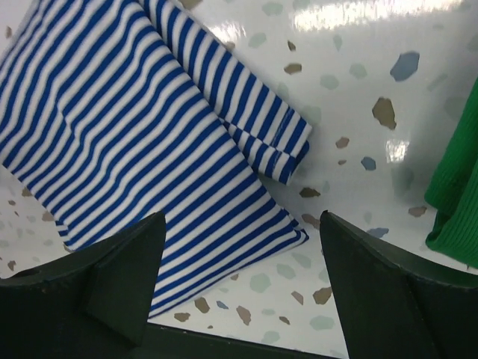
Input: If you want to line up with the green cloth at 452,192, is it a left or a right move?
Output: right
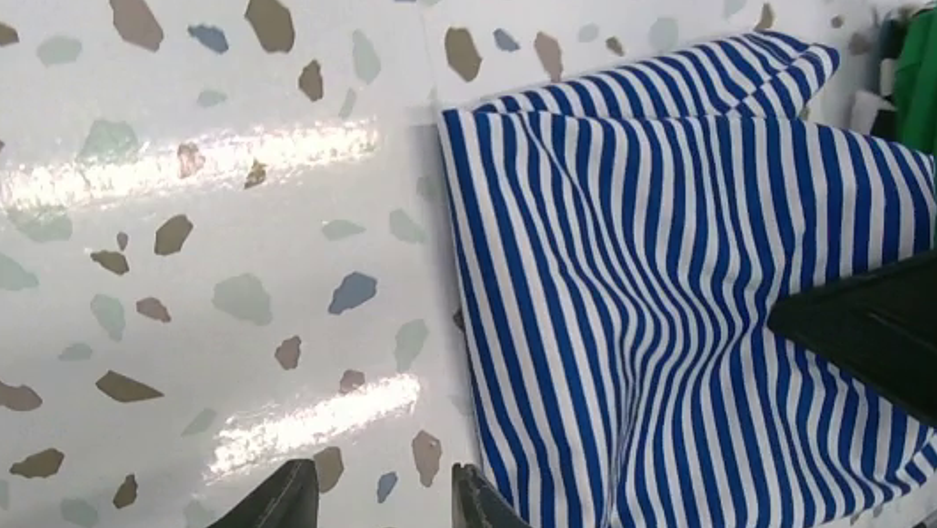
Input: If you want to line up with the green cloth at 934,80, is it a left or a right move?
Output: right
